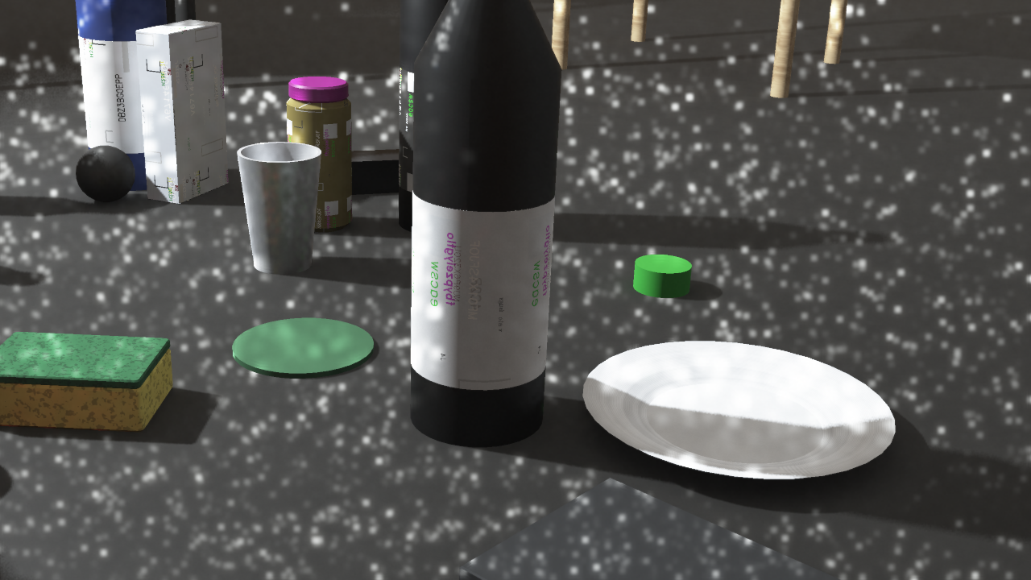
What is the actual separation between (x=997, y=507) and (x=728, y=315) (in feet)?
1.032

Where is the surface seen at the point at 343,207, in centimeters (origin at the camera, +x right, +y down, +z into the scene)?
(-16.4, -7.9, 113.6)

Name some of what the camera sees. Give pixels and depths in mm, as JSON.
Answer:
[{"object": "plate", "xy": [739, 409], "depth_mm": 805}, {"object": "cylinder", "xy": [662, 275], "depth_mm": 1003}]

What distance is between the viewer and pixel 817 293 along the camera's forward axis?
3.398 feet

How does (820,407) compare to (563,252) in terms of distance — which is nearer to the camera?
(820,407)

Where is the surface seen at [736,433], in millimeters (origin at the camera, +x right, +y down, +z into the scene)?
(144, 93, 772)

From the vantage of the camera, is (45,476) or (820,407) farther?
(820,407)

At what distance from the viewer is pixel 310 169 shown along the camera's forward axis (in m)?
1.000

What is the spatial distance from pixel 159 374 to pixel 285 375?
9.1cm

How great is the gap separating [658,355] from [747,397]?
7.2 centimetres

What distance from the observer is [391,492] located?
2.274 ft

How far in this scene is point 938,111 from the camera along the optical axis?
180.3 cm

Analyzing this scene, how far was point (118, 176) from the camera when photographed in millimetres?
1176

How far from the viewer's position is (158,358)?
773 millimetres

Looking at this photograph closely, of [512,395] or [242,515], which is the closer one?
[242,515]

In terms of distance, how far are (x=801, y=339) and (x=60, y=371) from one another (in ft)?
1.792

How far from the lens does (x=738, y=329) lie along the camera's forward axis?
0.950m

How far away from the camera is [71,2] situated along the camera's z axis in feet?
8.282
